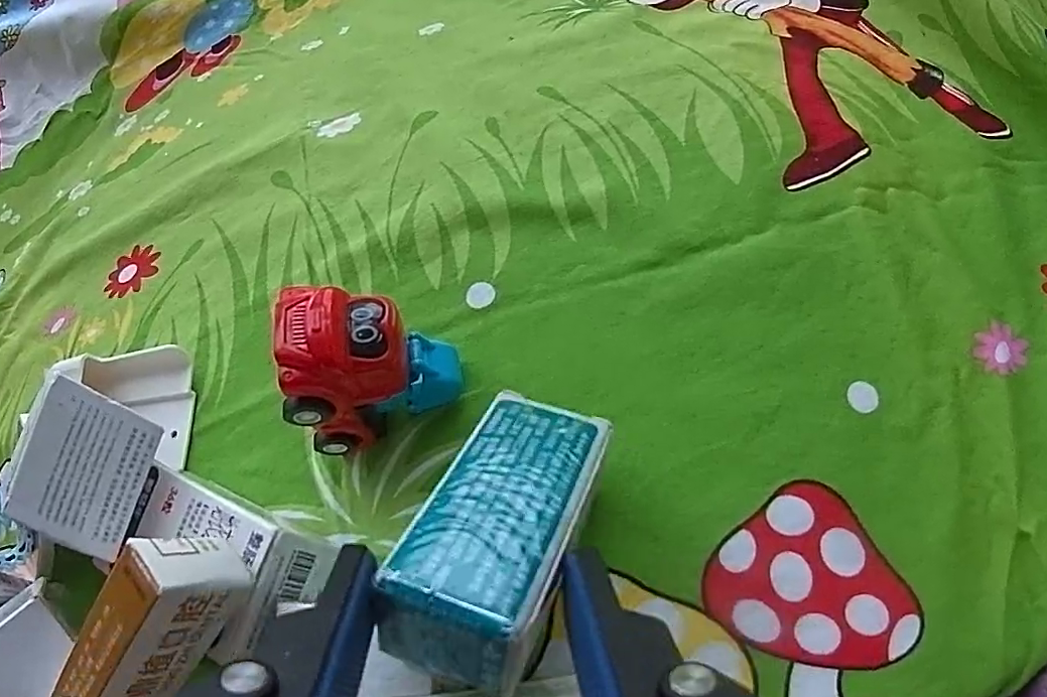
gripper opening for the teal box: 2.9 cm
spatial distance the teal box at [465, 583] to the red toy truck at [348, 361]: 6.9 cm
